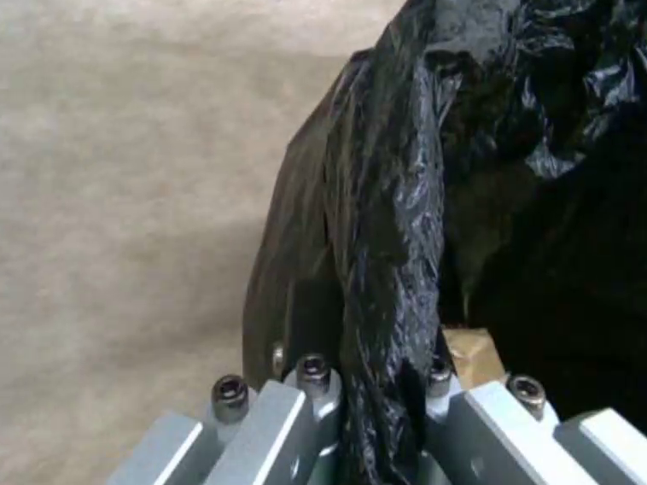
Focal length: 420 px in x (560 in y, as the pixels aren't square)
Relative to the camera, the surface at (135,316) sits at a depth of 292 mm.
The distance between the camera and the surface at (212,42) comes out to 381 mm.
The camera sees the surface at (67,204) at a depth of 282 mm.
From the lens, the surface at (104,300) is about 283 mm away.
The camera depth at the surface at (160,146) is 330 mm.
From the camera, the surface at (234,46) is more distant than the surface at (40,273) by 131 mm.
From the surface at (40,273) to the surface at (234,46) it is 224 mm.
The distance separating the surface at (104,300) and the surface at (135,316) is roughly 22 mm.
